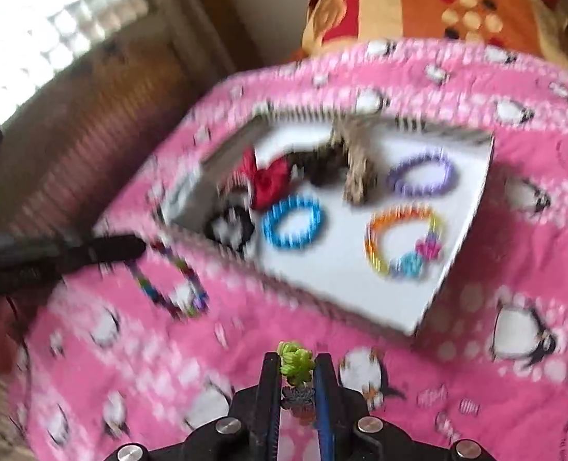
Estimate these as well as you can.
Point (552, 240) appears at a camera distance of 198 millimeters.
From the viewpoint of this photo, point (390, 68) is 430 millimeters away.
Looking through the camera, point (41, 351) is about 351 millimeters away.
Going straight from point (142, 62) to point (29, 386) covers 712 millimeters.
